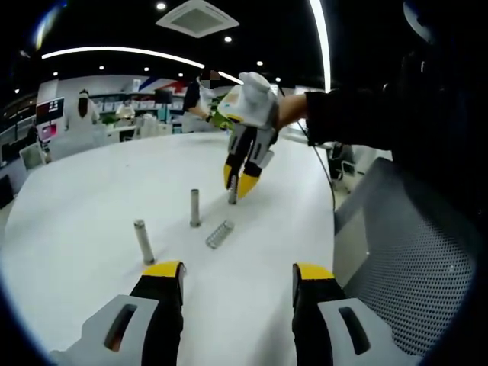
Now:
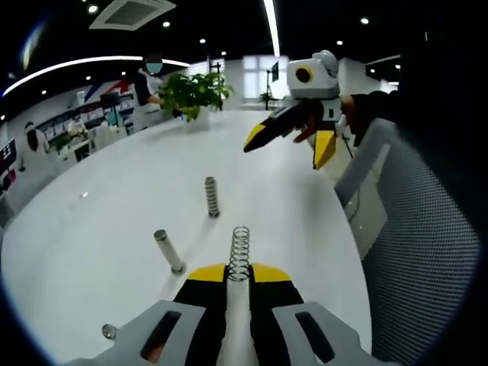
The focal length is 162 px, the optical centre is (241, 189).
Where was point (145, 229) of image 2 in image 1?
[177, 199]
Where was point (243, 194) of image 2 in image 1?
[256, 198]
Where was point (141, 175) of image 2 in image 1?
[182, 167]
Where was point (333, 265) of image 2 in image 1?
[304, 259]
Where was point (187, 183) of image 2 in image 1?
[218, 181]
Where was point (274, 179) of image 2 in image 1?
[284, 195]
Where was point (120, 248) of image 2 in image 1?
[154, 205]
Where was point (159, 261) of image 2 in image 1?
[181, 219]
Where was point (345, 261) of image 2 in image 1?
[316, 260]
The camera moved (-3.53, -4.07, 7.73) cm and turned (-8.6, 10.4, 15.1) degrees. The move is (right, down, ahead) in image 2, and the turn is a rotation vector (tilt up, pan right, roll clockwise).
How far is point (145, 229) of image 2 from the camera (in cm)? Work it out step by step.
Same point in image 1: (177, 199)
Lens distortion: too large to triangulate
Estimated depth: about 19.9 cm
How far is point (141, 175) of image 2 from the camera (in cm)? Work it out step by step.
Same point in image 1: (182, 167)
Lens distortion: too large to triangulate
Estimated depth: about 35.2 cm
